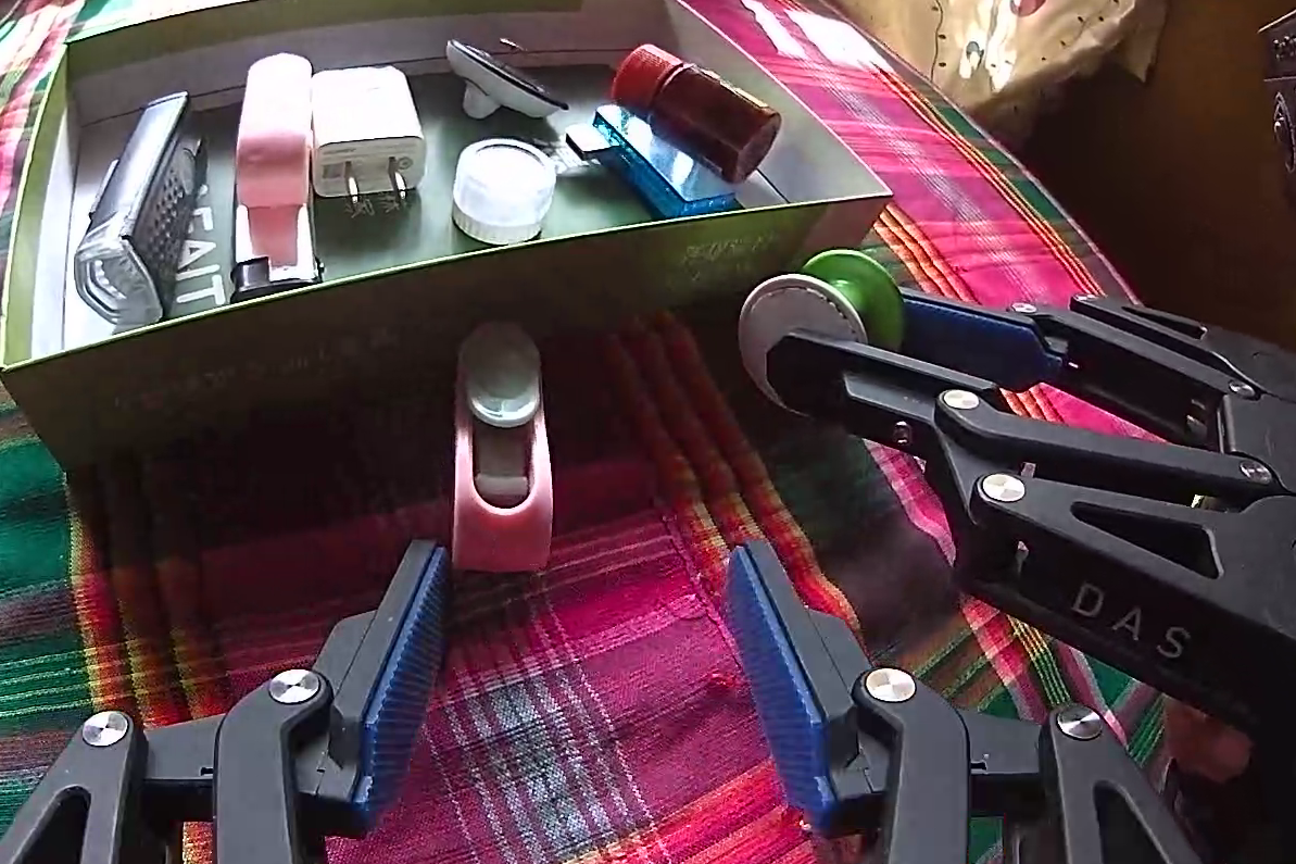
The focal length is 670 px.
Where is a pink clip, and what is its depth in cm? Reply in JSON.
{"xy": [501, 456], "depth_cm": 12.6}
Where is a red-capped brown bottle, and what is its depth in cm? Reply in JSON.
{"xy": [695, 103], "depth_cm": 21.4}
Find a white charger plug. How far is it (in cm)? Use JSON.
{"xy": [368, 129], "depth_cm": 17.1}
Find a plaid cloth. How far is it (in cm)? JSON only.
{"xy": [587, 786], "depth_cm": 10.9}
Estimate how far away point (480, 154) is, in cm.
17.8
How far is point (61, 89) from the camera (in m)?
0.146
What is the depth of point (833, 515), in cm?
15.9
